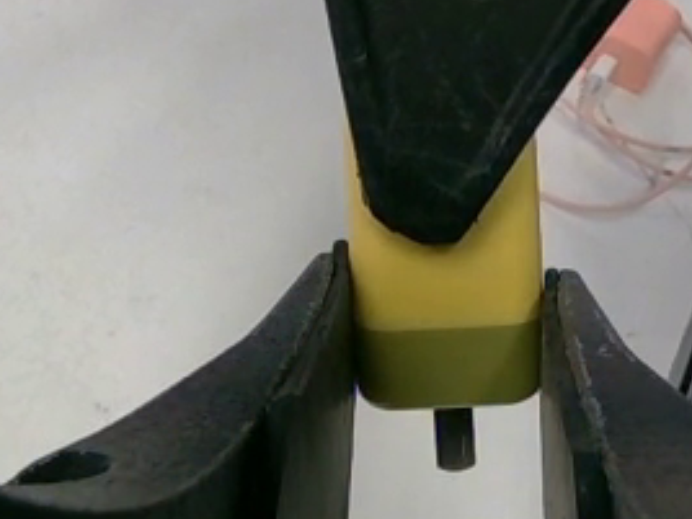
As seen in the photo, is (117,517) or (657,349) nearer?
(117,517)

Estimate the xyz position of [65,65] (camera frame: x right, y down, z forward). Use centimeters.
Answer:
(-12.4, -8.7, 46.8)

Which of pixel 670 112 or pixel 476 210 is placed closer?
pixel 476 210

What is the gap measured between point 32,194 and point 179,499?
0.381 m

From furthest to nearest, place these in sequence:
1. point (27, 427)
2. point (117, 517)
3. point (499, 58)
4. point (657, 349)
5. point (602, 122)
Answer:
point (602, 122), point (657, 349), point (27, 427), point (499, 58), point (117, 517)

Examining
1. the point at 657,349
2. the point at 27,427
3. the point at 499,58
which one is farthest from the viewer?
the point at 657,349

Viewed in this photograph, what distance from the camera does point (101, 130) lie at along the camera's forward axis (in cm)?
44.9

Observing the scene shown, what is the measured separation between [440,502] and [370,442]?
0.033 m

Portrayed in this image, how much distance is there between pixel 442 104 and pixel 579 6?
0.020 meters

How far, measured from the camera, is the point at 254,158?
0.445 meters

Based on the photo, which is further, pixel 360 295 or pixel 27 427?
pixel 27 427

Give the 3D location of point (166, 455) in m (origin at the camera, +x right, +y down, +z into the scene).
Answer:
(-0.014, 0.015, 0.083)

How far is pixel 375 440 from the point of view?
375mm

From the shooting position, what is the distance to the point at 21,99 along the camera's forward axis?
456mm

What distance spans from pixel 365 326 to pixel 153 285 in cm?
27.8

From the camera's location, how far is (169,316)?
0.400 metres

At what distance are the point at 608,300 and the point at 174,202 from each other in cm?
18.4

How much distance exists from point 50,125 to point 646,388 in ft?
1.284

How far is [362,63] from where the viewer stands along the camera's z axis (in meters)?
0.120

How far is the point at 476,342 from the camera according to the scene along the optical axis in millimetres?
139

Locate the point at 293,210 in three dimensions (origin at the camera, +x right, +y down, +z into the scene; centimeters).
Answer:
(-2.1, -2.1, 43.1)

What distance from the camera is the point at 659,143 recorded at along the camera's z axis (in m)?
0.464

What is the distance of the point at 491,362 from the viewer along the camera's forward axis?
14.0 centimetres
